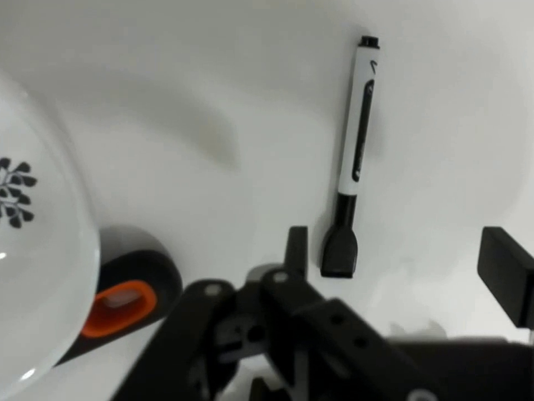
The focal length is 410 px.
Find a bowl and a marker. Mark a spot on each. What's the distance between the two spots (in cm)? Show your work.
Bowl: at (50, 268), depth ≈ 19.5 cm
Marker: at (356, 125), depth ≈ 20.8 cm
Gap across the image ≈ 16.4 cm
Depth gap = 20.8 − 19.5 = 1.3 cm
Straight-line distance = √(gap across the image² + depth gap²) = √(16.4² + 1.3²) = 16.5 cm
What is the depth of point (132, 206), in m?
0.21
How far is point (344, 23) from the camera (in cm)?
19.4
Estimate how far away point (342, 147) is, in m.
0.21
